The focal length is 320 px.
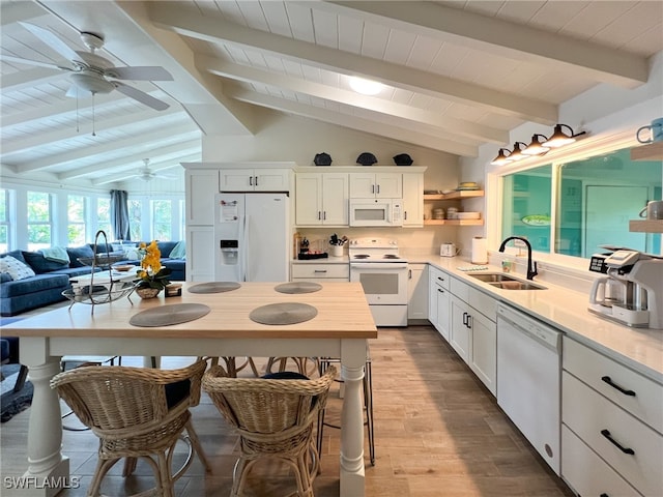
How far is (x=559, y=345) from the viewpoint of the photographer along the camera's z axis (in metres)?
1.58

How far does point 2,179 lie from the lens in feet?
18.5

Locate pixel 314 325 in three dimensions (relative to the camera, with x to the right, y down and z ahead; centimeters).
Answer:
(-8, 37, 153)

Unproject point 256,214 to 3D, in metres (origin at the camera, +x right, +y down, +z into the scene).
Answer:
(-0.92, -0.41, 3.94)

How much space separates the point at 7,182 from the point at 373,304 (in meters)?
6.82

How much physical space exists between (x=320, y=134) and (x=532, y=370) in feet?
12.8

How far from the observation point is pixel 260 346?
153 cm

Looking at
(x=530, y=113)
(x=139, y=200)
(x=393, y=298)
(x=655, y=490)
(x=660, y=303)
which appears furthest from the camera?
(x=139, y=200)

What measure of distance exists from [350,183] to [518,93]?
7.44 ft

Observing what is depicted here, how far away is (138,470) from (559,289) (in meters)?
3.01

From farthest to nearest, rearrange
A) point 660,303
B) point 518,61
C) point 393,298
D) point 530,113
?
point 393,298 > point 530,113 > point 518,61 > point 660,303

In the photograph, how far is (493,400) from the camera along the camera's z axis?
8.07 ft

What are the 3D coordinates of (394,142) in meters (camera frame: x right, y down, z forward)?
(0.91, -1.54, 4.64)

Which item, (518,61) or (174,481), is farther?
(518,61)

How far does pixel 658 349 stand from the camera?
1.26 m

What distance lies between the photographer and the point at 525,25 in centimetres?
174

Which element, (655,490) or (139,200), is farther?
(139,200)

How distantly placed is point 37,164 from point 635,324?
8372 mm

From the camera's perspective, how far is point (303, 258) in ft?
13.8

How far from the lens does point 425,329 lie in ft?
13.3

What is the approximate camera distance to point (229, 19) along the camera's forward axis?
7.68 feet

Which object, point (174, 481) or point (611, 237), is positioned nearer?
point (174, 481)

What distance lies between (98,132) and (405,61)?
4933 mm
